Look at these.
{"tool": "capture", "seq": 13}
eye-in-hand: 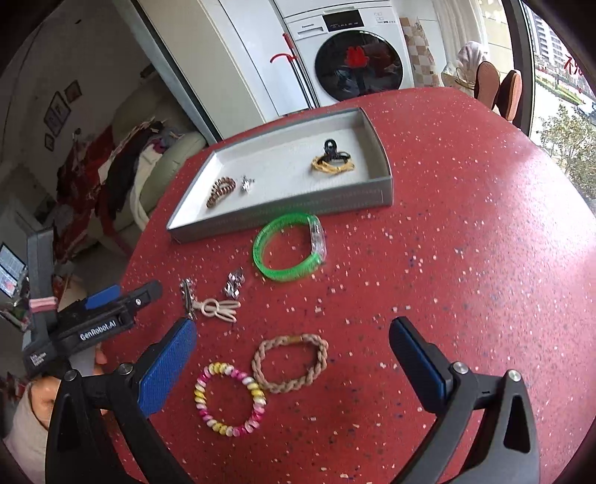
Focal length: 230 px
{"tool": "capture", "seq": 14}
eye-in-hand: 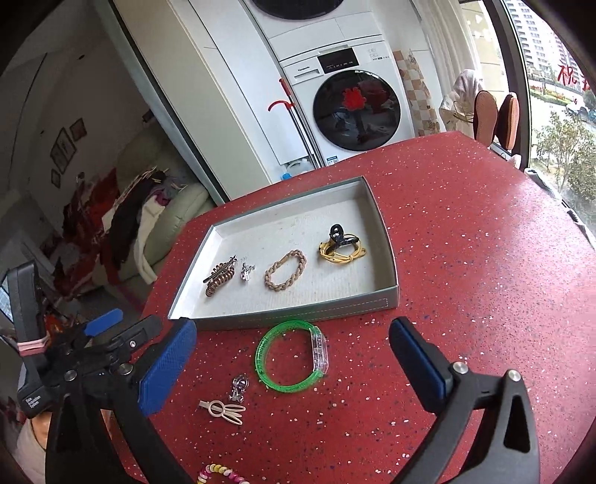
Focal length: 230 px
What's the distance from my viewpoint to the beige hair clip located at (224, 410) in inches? approximately 7.4 inches
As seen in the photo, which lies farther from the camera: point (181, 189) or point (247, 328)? point (181, 189)
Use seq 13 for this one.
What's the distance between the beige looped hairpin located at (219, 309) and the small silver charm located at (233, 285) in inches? approximately 1.1 inches
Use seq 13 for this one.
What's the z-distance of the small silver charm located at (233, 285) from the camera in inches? approximately 8.7 inches
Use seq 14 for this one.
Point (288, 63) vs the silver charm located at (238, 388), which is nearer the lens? the silver charm located at (238, 388)
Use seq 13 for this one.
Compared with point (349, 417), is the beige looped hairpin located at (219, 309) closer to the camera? no
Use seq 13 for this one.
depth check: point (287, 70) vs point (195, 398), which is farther point (287, 70)
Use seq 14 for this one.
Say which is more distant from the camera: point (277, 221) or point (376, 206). point (277, 221)
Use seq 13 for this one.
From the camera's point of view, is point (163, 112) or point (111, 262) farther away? point (111, 262)
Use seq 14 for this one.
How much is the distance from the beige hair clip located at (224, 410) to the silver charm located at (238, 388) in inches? approximately 1.2 inches
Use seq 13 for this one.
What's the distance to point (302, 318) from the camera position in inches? approximately 7.2 inches
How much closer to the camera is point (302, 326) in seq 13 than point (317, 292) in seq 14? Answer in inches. 3.0 inches
